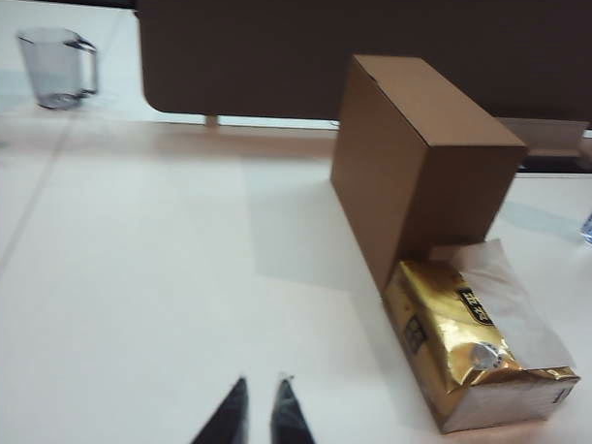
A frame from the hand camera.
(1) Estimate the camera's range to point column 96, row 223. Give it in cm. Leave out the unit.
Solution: 48.8
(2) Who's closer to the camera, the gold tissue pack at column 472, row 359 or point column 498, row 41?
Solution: gold tissue pack at column 472, row 359
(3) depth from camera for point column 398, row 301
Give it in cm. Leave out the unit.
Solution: 39.8
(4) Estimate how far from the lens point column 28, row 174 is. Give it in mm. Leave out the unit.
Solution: 547
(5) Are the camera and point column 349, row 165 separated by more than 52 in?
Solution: no
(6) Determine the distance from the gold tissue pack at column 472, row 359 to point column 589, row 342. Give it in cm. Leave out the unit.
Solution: 19.3
